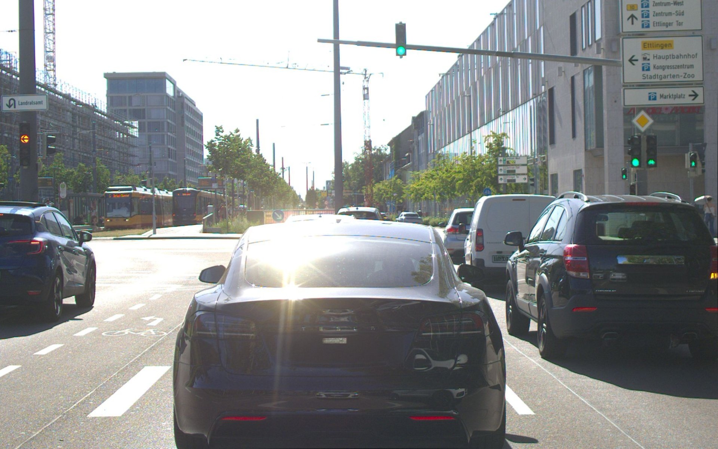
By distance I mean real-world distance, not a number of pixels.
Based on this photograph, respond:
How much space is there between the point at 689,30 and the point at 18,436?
86.2ft

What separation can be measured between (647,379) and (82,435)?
17.9ft

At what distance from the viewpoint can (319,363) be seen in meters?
6.81

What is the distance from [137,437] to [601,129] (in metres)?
64.4

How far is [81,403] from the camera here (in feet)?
33.5

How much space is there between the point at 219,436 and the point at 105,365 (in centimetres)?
603

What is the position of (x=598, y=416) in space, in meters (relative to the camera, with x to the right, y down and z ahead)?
(1.78, 1.44, 9.45)

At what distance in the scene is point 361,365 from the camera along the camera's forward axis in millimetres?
6794

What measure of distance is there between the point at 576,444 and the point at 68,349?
7.16 meters

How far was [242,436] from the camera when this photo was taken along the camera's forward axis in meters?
6.69

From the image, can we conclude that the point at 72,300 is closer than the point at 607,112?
Yes

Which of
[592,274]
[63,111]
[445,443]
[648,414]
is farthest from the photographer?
[63,111]

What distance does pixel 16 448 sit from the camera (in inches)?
329

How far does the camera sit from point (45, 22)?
31911 millimetres

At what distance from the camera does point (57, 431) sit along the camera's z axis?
8.84 meters

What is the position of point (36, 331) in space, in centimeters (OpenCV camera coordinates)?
(-398, 138, 1595)

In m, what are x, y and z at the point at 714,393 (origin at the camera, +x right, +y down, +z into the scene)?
(3.06, 1.48, 10.97)

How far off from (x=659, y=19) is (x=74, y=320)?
64.0 ft

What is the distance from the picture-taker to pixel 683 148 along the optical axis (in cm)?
6986

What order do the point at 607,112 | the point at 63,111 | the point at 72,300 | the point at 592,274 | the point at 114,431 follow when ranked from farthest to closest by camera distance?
the point at 607,112, the point at 63,111, the point at 72,300, the point at 592,274, the point at 114,431

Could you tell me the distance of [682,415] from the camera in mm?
9665

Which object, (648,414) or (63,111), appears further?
(63,111)

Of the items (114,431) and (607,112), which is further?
(607,112)
